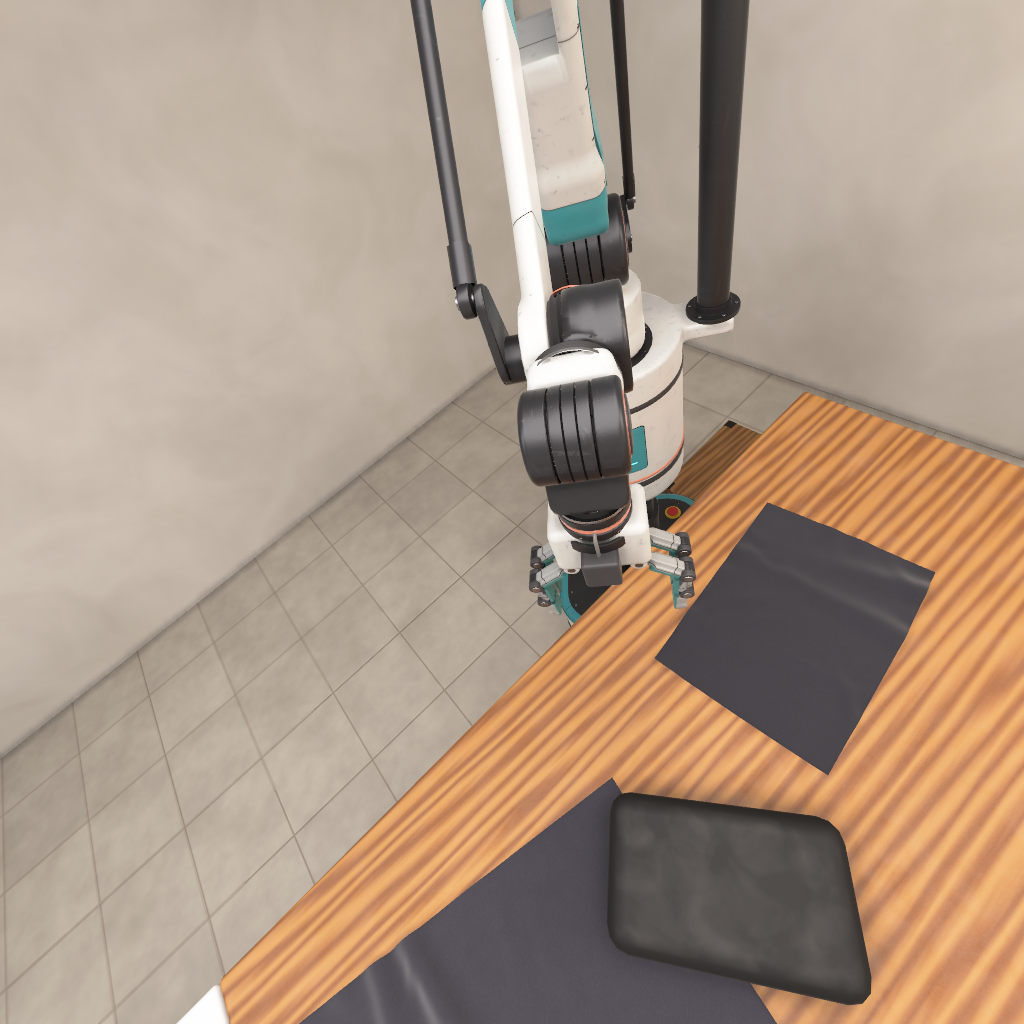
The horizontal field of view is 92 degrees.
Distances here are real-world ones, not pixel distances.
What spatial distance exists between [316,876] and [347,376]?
177.7 centimetres

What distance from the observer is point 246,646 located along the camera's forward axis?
1980 millimetres

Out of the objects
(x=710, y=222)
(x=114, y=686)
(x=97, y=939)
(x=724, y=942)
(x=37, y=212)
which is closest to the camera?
(x=724, y=942)

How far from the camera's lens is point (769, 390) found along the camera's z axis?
2.01 meters

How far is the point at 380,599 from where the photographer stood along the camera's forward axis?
1.93m

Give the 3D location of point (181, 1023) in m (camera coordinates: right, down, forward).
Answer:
(-0.450, 0.696, 0.674)

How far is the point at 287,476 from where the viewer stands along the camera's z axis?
2176 mm

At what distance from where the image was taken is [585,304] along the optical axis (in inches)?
14.53

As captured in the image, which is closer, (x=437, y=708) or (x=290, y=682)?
(x=437, y=708)

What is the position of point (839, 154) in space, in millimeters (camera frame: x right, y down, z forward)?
(917, -1001, 1386)

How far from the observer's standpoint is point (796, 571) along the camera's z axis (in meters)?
0.80

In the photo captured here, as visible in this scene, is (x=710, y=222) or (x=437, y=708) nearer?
(x=710, y=222)

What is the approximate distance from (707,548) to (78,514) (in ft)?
6.77

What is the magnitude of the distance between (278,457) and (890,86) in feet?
7.45

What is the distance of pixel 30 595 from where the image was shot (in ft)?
5.81

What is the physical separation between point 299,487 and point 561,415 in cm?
215.8

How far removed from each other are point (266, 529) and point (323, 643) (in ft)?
2.22

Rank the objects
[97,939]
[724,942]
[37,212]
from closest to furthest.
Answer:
[724,942] → [37,212] → [97,939]

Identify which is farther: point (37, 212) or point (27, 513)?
point (27, 513)

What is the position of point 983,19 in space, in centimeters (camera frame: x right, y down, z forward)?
(99.4, -103.8, 104.4)

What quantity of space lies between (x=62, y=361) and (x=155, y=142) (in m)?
0.70

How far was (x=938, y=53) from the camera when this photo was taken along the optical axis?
1123mm

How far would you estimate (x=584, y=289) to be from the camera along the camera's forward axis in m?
0.38
